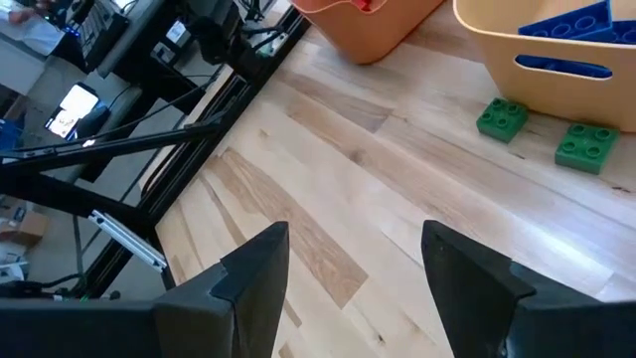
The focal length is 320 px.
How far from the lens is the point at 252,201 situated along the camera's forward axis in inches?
19.41

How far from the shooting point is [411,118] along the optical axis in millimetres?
388

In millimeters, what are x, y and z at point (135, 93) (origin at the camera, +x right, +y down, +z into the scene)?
(-492, -231, 843)

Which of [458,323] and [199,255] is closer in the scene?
[458,323]

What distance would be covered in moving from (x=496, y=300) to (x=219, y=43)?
0.564m

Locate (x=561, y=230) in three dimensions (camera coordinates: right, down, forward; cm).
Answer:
(19.4, 3.9, 25.9)

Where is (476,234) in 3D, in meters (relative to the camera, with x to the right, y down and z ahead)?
(0.141, 0.048, 0.295)

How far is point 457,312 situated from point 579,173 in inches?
10.37

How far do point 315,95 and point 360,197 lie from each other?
0.209 metres

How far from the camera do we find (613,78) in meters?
0.203

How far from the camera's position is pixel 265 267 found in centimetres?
7.7

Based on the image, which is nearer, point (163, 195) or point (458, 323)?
point (458, 323)

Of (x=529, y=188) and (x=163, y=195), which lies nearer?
(x=529, y=188)

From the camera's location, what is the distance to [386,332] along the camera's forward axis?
304 mm

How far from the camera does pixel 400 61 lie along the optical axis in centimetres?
43.7

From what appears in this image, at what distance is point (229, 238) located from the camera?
1.606 ft

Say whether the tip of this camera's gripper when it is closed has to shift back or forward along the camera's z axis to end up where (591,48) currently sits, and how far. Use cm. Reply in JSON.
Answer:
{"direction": "forward", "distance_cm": 7.7}

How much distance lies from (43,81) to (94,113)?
13.789 feet

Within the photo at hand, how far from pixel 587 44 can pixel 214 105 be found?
0.625 meters

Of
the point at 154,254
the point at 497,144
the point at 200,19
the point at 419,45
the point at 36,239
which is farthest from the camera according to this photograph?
the point at 36,239

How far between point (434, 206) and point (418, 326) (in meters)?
0.116

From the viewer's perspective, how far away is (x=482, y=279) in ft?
0.229

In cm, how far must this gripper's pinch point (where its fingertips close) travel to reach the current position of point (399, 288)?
23.1

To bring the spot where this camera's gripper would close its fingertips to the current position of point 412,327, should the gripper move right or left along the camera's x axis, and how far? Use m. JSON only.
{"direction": "right", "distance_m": 0.072}

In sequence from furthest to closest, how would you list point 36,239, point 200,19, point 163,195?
point 36,239
point 163,195
point 200,19

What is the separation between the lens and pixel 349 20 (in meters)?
0.389

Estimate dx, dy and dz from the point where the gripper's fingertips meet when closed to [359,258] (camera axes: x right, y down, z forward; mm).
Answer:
(29, 65, 243)
